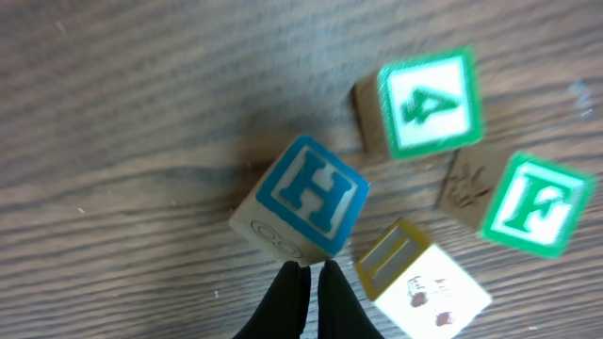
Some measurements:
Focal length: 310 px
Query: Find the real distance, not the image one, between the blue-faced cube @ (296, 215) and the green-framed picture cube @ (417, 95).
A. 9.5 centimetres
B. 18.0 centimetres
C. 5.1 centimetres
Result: C
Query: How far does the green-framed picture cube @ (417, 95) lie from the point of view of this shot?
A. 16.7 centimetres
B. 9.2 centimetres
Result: B
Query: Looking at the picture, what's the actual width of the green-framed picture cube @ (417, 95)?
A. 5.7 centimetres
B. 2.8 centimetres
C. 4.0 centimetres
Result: C
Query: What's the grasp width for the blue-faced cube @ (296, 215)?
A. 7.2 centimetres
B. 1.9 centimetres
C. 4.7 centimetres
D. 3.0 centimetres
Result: D
